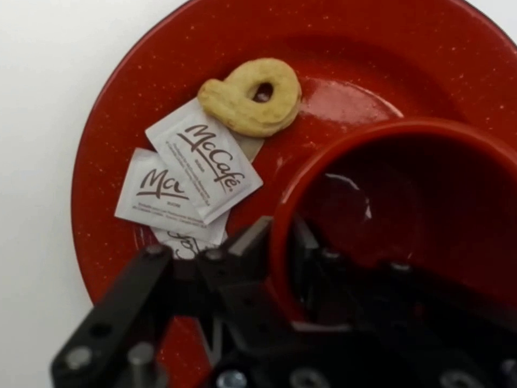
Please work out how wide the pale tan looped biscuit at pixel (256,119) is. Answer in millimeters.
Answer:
47 millimeters.
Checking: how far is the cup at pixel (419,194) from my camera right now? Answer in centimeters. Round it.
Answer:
20 centimeters.
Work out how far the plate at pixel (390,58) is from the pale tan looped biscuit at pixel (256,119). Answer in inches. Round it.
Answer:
3 inches.
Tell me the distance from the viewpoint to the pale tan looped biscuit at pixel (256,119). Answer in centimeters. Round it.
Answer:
21 centimeters.
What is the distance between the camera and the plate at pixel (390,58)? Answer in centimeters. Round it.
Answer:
21 centimeters.
